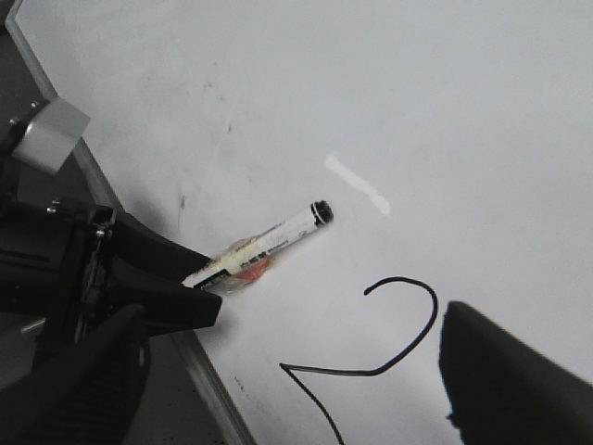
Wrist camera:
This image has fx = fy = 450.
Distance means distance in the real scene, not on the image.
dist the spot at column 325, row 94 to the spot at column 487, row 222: 6 inches.
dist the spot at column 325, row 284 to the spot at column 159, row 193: 8 inches.
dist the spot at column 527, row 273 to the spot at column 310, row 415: 6 inches.
